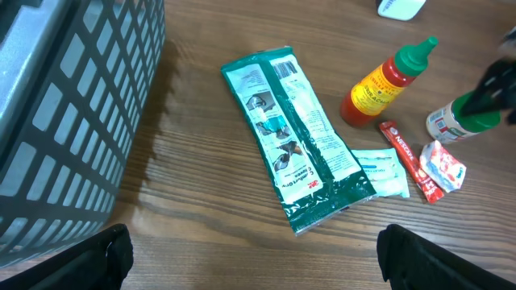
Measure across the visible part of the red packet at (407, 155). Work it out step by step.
Actual span ≈ 15.2 cm
Opposite edges: (385, 121), (437, 199)
Apparent span = √((437 - 385)² + (199 - 121)²) = 94 px
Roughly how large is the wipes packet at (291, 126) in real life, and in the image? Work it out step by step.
Actual span ≈ 29.3 cm
Opposite edges: (255, 53), (335, 213)
Apparent span = √((335 - 255)² + (213 - 53)²) = 179 px
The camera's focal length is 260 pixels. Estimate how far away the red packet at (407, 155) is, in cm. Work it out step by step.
Distance = focal length × actual span / apparent span = 260 × 15.2 / 94 = 42.0 cm
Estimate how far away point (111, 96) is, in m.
0.250
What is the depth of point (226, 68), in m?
0.440
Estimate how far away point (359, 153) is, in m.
0.418
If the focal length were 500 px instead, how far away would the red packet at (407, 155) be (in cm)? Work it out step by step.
Distance = focal length × actual span / apparent span = 500 × 15.2 / 94 = 80.9 cm
